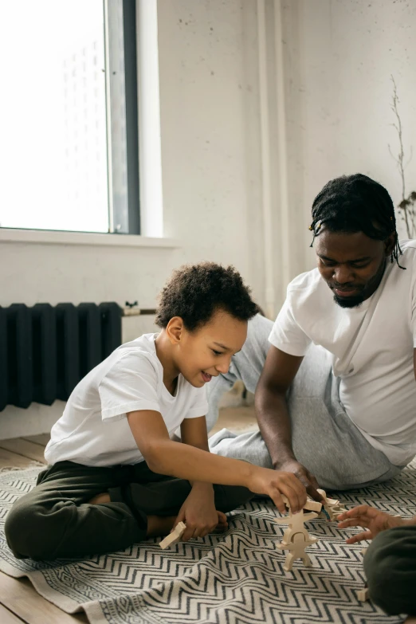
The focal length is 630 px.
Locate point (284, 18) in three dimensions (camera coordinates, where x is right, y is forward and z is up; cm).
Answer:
(38, 318, 148)

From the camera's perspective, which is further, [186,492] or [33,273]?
[33,273]

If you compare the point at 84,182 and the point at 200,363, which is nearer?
the point at 200,363

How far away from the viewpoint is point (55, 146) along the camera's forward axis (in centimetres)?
271

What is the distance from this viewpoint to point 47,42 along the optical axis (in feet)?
8.77

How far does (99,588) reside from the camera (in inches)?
42.5

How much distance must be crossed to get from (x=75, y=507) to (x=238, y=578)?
34cm

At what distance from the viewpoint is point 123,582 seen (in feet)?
3.61

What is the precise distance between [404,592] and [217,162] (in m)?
2.41

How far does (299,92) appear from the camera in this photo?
3.24 m

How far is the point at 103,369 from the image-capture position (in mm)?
1316

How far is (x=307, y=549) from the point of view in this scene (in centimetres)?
126

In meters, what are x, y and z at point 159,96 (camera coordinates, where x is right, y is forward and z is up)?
(-0.21, 2.80, 0.96)

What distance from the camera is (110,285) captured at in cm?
270

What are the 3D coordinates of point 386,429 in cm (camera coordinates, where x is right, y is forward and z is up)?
(46, 162, -30)

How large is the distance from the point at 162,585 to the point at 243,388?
206 cm

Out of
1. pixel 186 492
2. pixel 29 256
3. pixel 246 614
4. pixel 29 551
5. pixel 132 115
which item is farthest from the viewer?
pixel 132 115

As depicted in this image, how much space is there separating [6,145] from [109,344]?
914 millimetres

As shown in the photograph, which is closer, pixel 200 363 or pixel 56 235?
pixel 200 363

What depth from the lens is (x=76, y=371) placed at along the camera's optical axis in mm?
2482

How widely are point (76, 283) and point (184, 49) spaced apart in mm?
1207

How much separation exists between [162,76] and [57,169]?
2.08 ft

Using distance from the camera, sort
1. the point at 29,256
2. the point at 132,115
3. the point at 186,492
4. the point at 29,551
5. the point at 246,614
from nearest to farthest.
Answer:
1. the point at 246,614
2. the point at 29,551
3. the point at 186,492
4. the point at 29,256
5. the point at 132,115
